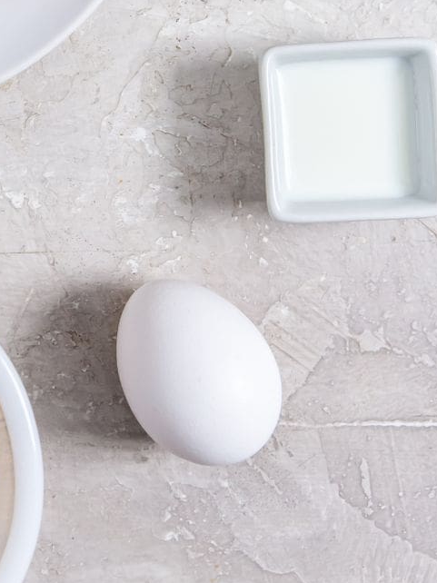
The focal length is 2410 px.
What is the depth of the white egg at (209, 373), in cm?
68.9
